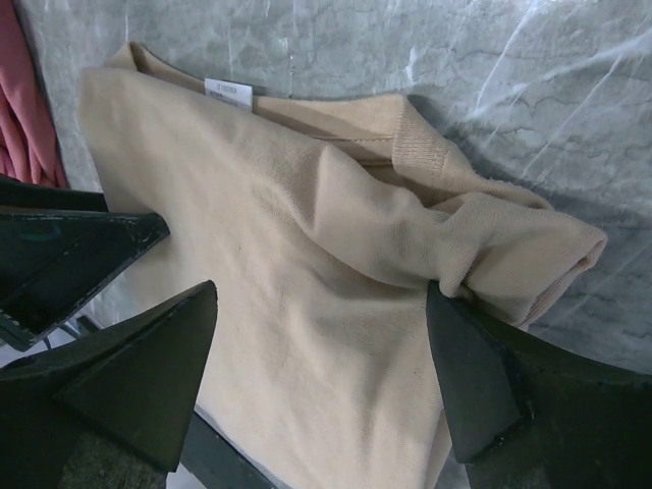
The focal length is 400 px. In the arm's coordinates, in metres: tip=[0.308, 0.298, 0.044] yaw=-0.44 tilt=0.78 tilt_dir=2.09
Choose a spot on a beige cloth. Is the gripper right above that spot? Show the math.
Beige cloth: pixel (320, 223)
Where the gripper would land: (336, 281)
Offset right in the image ~ -0.007 m
Offset up in the image ~ 0.023 m
Image right, in the arm's axes = (cos(yaw), sin(yaw)) = (cos(-0.44), sin(-0.44)) = (0.905, -0.426)
Image up, in the arm's axes = (-sin(yaw), cos(yaw)) = (0.426, 0.905)
Move = offset right * image right + offset up * image up = -0.007 * (0.905, -0.426) + 0.023 * (0.426, 0.905) = (0.003, 0.024) m
New position = tip + move = (0.308, 0.298) + (0.003, 0.024) = (0.311, 0.322) m
Distance to move = sqrt(0.003**2 + 0.024**2) = 0.024 m
Lined up (within 0.02 m)? 0.024 >= 0.02, so no
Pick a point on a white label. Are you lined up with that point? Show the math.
White label: pixel (238, 96)
Where the gripper would land: (336, 281)
Offset right in the image ~ -0.071 m
Offset up in the image ~ 0.063 m
Image right, in the arm's axes = (cos(yaw), sin(yaw)) = (cos(-0.44), sin(-0.44)) = (0.905, -0.426)
Image up, in the arm's axes = (-sin(yaw), cos(yaw)) = (0.426, 0.905)
Move = offset right * image right + offset up * image up = -0.071 * (0.905, -0.426) + 0.063 * (0.426, 0.905) = (-0.037, 0.087) m
New position = tip + move = (0.308, 0.298) + (-0.037, 0.087) = (0.271, 0.385) m
Distance to move = sqrt((-0.037)**2 + 0.087**2) = 0.095 m
Lined up (within 0.02 m)? 0.095 >= 0.02, so no
